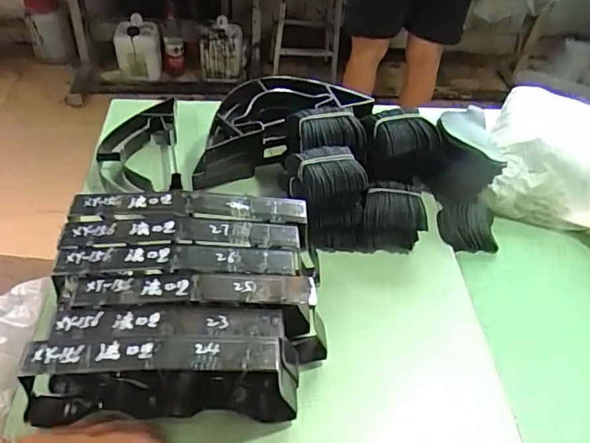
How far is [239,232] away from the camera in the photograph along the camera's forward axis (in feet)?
1.672

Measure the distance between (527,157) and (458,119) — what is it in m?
0.121

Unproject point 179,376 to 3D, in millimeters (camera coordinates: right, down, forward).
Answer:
(-120, 159, 520)

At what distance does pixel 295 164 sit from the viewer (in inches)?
24.69

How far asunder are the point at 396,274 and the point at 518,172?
0.261m

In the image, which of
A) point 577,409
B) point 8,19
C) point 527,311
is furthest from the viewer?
point 8,19

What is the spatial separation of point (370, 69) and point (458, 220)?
3.725 feet

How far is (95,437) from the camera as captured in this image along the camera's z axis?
452mm

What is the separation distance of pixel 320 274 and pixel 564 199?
0.386m

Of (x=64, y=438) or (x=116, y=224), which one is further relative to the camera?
(x=116, y=224)

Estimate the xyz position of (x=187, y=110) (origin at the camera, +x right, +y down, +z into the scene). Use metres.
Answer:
(-0.177, -0.182, 0.810)

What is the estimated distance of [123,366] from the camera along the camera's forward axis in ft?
1.359

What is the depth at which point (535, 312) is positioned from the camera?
63.2cm

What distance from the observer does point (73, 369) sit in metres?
0.412

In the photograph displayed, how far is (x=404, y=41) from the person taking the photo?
6.319ft

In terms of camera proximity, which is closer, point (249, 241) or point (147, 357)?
point (147, 357)

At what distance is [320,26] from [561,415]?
1746mm

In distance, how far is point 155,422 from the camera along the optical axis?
49.7 centimetres

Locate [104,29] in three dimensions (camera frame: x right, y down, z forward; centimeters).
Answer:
(-69.9, -70.4, 179.3)

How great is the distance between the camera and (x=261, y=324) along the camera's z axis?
1.514ft

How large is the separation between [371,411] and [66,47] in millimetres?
1830

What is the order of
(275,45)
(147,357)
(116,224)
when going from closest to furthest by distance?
1. (147,357)
2. (116,224)
3. (275,45)

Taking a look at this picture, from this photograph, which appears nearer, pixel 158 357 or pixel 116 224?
pixel 158 357
